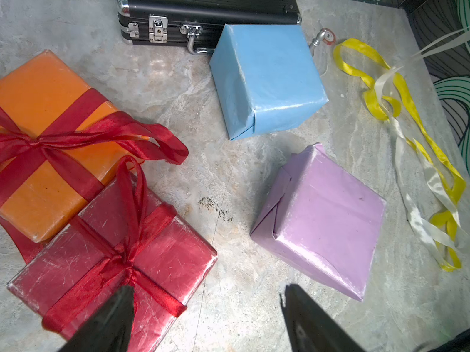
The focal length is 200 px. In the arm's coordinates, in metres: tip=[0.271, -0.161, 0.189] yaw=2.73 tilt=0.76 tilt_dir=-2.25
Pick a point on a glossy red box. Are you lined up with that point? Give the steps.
Glossy red box: at (168, 259)
Spot straight below the gripper: (181, 262)
Gap right in the picture ≈ -0.012 m
Gap up in the picture ≈ 0.003 m
Picture right, in the arm's axes = (cos(yaw), sin(yaw)) = (cos(2.73), sin(2.73)) = (-0.916, 0.400)
Picture up, in the arm's axes = (-sin(yaw), cos(yaw)) = (-0.400, -0.916)
Move = gap right × picture right + gap up × picture up = -0.012 × (-0.916, 0.400) + 0.003 × (-0.400, -0.916) = (0.010, -0.008) m
New position = tip + move = (0.271, -0.161) + (0.010, -0.008) = (0.281, -0.169) m
Distance to move = √(0.010² + (-0.008)²) = 0.013 m
Lined up (within 0.02 m)? 0.013 < 0.02, so yes
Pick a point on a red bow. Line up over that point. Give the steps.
Red bow: at (126, 265)
Spot straight below the gripper: (181, 262)
Gap right in the picture ≈ -0.051 m
Gap up in the picture ≈ 0.001 m
Picture right, in the arm's axes = (cos(yaw), sin(yaw)) = (cos(2.73), sin(2.73)) = (-0.916, 0.400)
Picture up, in the arm's axes = (-sin(yaw), cos(yaw)) = (-0.400, -0.916)
Move = gap right × picture right + gap up × picture up = -0.051 × (-0.916, 0.400) + 0.001 × (-0.400, -0.916) = (0.046, -0.021) m
New position = tip + move = (0.271, -0.161) + (0.046, -0.021) = (0.317, -0.182) m
Distance to move = √(0.046² + (-0.021)²) = 0.051 m
Lined up before the move (within 0.02 m)? 0.051 ≥ 0.02, so no
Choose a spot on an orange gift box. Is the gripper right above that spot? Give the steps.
Orange gift box: at (31, 91)
Spot straight below the gripper: (181, 262)
Gap right in the picture ≈ -0.153 m
Gap up in the picture ≈ 0.153 m
Picture right, in the arm's axes = (cos(yaw), sin(yaw)) = (cos(2.73), sin(2.73)) = (-0.916, 0.400)
Picture up, in the arm's axes = (-sin(yaw), cos(yaw)) = (-0.400, -0.916)
Move = gap right × picture right + gap up × picture up = -0.153 × (-0.916, 0.400) + 0.153 × (-0.400, -0.916) = (0.079, -0.201) m
New position = tip + move = (0.271, -0.161) + (0.079, -0.201) = (0.350, -0.362) m
Distance to move = √(0.079² + (-0.201)²) = 0.216 m
Lined up (within 0.02 m)? 0.216 ≥ 0.02, so no
